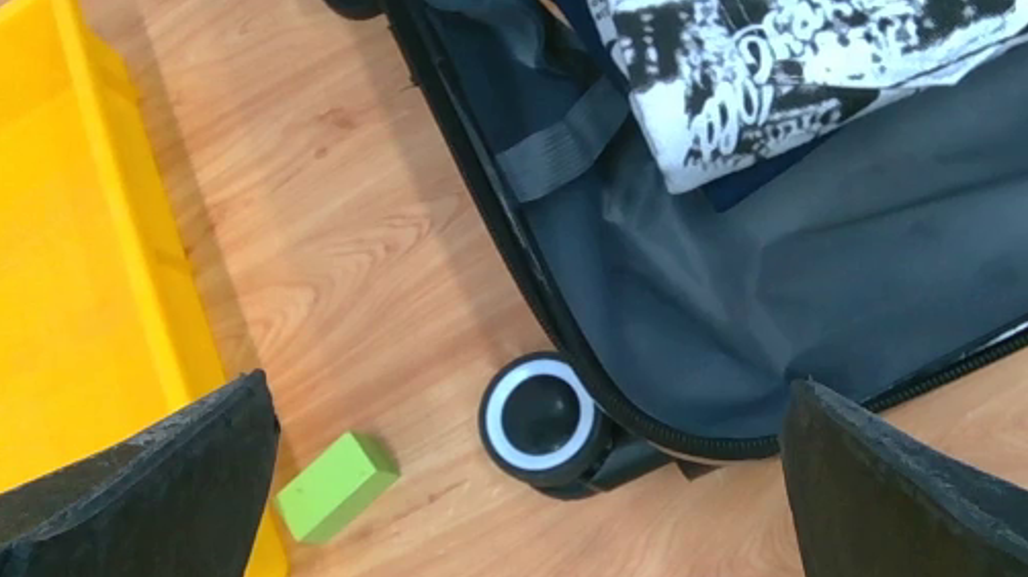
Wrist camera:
For a 1 cm opening, is the small green block at (343,481) narrow enough?
no
how long is the small green block at (343,481)
No need to be exact.
5 cm, roughly.
Between the luggage at (1016,195) and the small green block at (343,481), what's closest to the camera?
That would be the luggage.
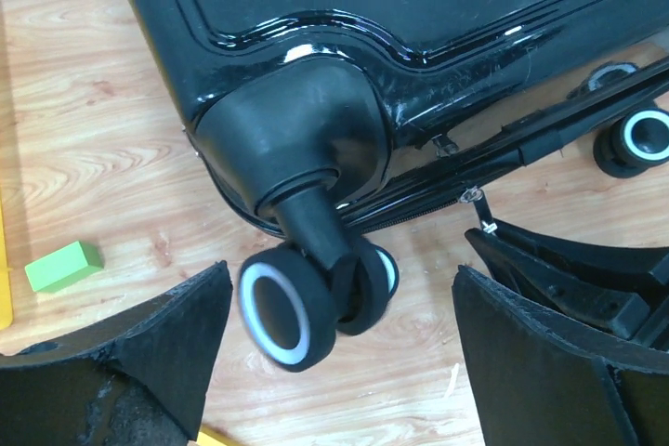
Between the small green block at (55,271) and the black twin caster wheel at (301,304), what's closest to the camera?
That would be the black twin caster wheel.
